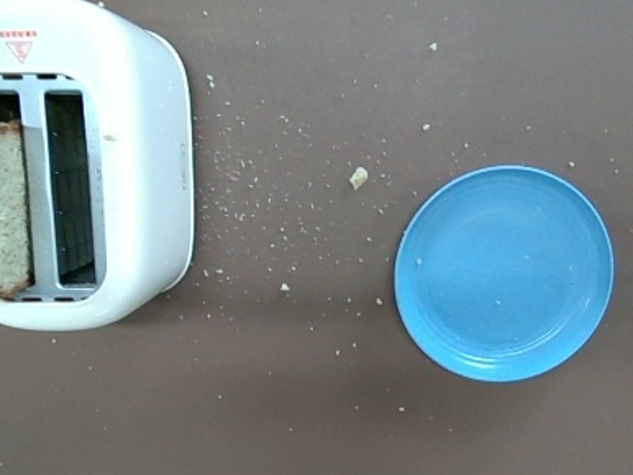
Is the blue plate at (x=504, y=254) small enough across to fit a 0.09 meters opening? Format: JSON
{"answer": false}
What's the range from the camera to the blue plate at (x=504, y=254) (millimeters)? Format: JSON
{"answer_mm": 585}
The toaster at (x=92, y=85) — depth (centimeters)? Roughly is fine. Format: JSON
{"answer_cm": 40}
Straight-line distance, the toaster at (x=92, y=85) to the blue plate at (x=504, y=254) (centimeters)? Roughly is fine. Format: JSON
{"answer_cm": 37}
